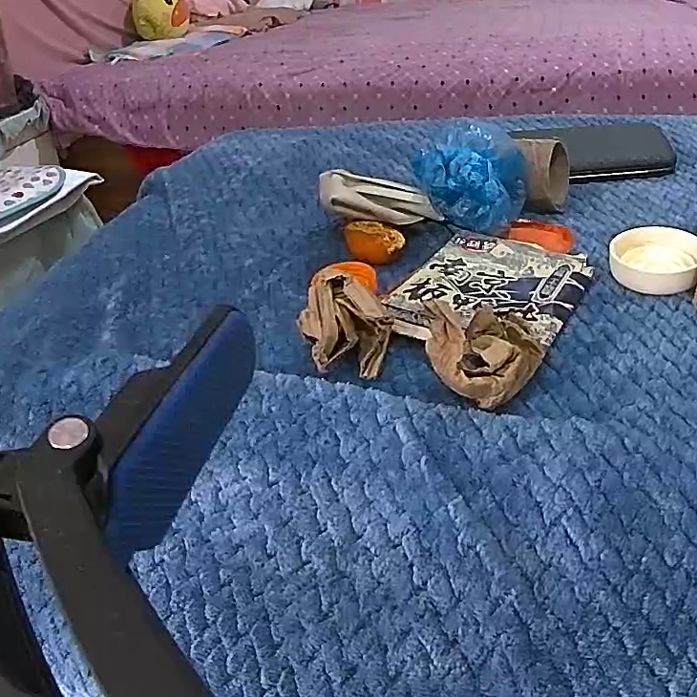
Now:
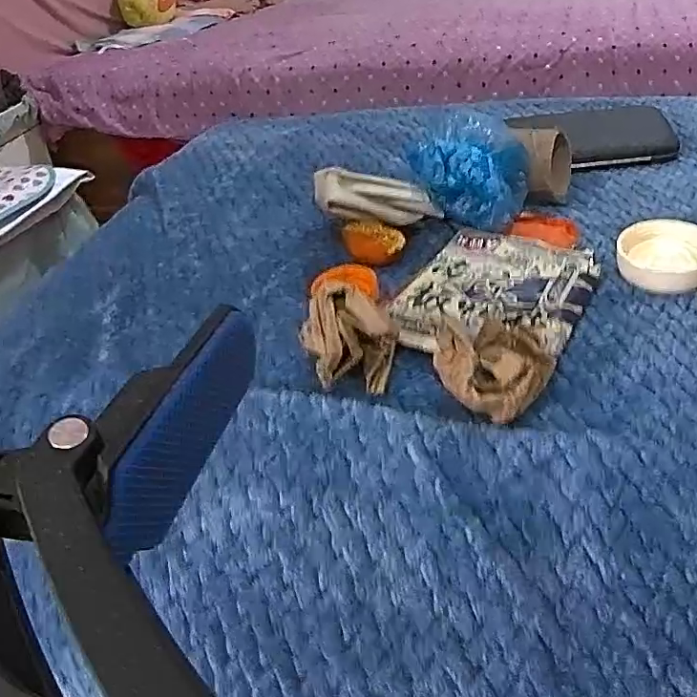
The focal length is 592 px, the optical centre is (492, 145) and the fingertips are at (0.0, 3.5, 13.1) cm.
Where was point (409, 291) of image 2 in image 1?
[406, 285]
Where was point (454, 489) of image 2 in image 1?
[439, 467]
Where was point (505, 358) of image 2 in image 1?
[495, 345]
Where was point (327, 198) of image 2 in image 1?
[330, 196]
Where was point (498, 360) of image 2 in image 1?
[488, 347]
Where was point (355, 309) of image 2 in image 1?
[353, 296]
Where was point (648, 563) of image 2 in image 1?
[628, 545]
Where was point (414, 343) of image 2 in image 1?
[409, 332]
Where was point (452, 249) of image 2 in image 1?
[449, 249]
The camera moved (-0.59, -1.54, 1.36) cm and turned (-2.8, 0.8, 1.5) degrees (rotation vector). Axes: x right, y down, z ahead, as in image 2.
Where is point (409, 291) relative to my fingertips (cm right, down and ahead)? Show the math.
Match in image 1: (406, 285)
Lens distortion: small
With the camera's turn undone = (406, 285) rotated by (2.8, -0.8, -1.5) degrees = (402, 257)
Disparity in y = 257 - 291 = -34 px
Pixels from centre = 257 - 145 = 112 px
Depth = (focal length * move down - pixels from centre * move ahead) / disparity = (592 * (-1.54) - 112 * 1.36) / (-34) = (-911.68 - 152.32) / (-34) = -1064 / (-34) = 31.3 cm
Right of the camera ~ -4.5 cm
Down from the camera ~ 7.9 cm
Offset = (right, down, depth) - fingertips = (-4.5, 7.9, 31.3) - (0.0, 3.5, 13.1) = (-4.5, 4.4, 18.2) cm
Would the fingertips close on that exact spot? no
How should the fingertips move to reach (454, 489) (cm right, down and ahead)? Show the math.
Match in image 1: (439, 467)
Lens distortion: too large to triangulate
Estimated depth ~ 20.2 cm
Right of the camera ~ -1.5 cm
Down from the camera ~ 13.4 cm
Offset = (right, down, depth) - fingertips = (-1.5, 13.4, 20.2) - (0.0, 3.5, 13.1) = (-1.5, 9.9, 7.1) cm
Would the fingertips close on that exact spot? no
